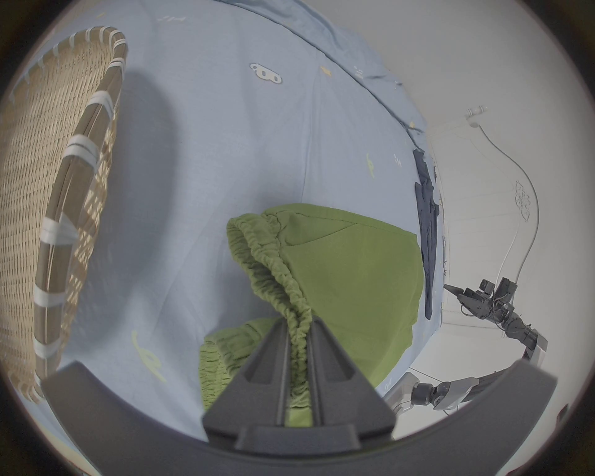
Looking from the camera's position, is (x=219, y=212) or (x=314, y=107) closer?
(x=219, y=212)

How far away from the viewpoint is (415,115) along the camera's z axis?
505 mm

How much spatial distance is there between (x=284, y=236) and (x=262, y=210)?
0.106 ft

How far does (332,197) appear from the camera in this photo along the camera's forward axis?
0.206 m

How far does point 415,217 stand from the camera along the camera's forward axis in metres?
0.441

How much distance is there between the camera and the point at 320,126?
20.8 cm

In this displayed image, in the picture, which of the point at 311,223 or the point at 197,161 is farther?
the point at 311,223

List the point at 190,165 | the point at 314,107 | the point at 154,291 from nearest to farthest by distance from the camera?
the point at 154,291 < the point at 190,165 < the point at 314,107

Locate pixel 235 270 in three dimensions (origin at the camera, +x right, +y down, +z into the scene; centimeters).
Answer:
(-5.3, 2.7, 13.0)

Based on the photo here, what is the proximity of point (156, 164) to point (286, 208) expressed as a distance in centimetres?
12.3

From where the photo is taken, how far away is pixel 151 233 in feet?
0.306

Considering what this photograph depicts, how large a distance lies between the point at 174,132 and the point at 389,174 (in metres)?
0.403

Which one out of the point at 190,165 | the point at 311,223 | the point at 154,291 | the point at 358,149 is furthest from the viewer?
the point at 358,149

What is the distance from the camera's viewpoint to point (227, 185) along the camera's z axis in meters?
0.131

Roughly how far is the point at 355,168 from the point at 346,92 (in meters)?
0.219

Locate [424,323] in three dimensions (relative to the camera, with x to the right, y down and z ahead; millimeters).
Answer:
(495, 333, 481)

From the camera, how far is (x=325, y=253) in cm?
17.8

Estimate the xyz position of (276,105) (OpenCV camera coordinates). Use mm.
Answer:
(-27, -167, 166)

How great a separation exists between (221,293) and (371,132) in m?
0.423

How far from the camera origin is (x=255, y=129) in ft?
0.488

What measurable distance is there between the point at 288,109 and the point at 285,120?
24 mm

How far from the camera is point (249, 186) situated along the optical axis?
0.142 m

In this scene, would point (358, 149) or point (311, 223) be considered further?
point (358, 149)
